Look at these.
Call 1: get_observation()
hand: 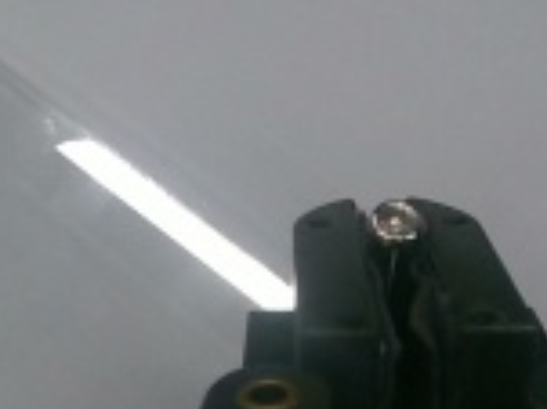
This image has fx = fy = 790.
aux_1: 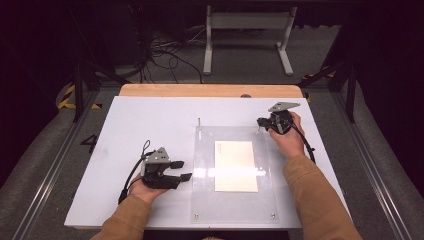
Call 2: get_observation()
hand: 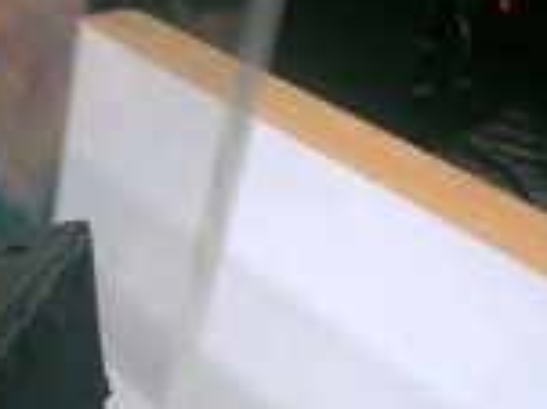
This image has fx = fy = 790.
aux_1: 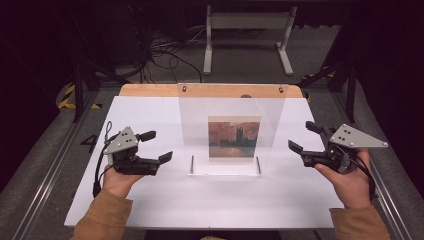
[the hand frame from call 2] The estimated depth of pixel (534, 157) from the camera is 1.966 m.
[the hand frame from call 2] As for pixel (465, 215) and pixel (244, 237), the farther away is pixel (465, 215).
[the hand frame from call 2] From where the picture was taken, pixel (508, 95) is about 2.055 m away.
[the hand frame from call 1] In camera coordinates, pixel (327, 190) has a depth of 0.171 m.
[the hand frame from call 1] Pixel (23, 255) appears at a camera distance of 0.163 m.
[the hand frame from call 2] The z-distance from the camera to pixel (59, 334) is 0.086 m.
